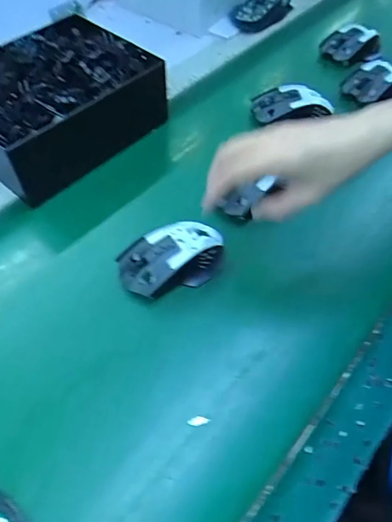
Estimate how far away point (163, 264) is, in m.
0.411
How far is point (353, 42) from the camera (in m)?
0.635
